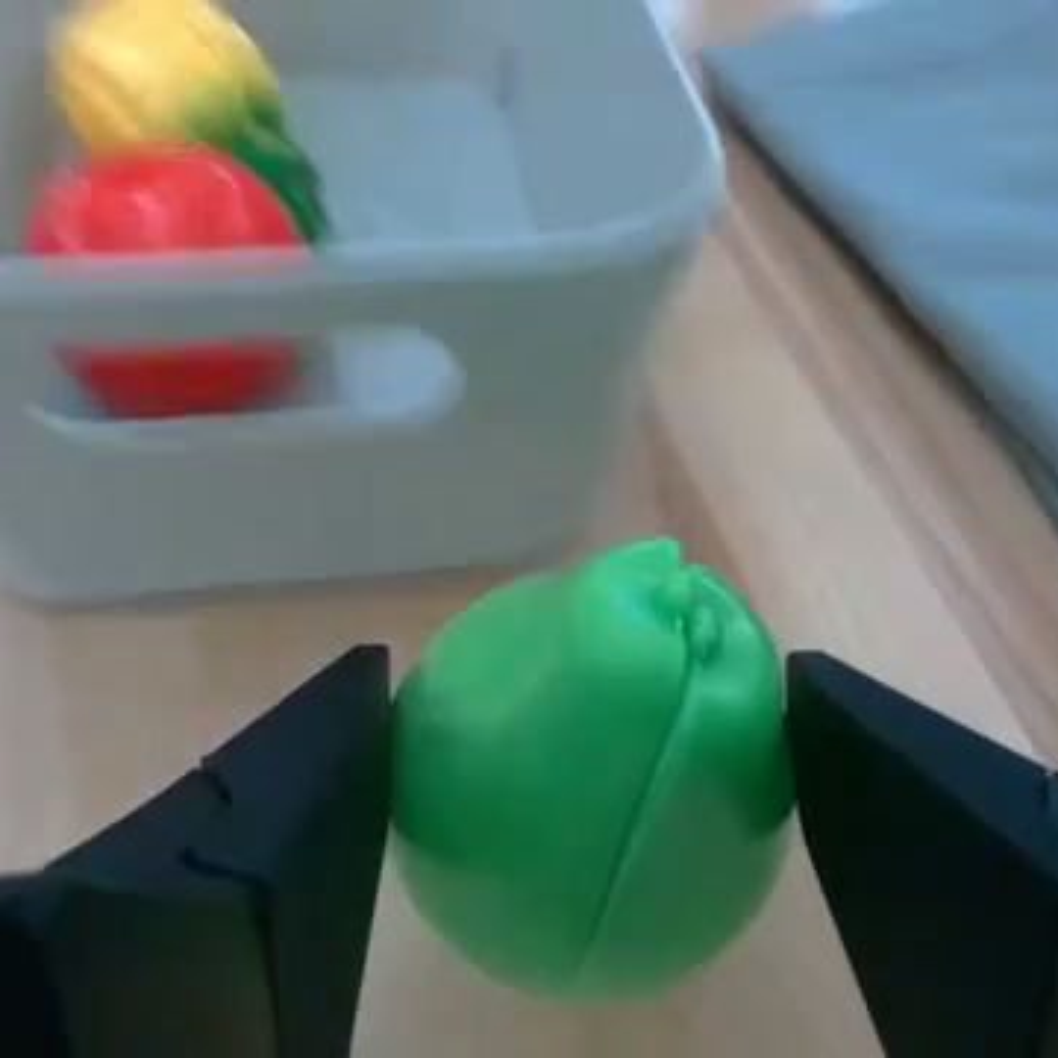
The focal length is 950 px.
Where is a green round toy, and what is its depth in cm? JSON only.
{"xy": [595, 783], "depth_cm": 8.8}
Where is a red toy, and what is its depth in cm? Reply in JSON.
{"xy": [171, 195], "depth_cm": 17.8}
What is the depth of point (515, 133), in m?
0.255
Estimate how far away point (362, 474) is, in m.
0.153
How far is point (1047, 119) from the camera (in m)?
0.275
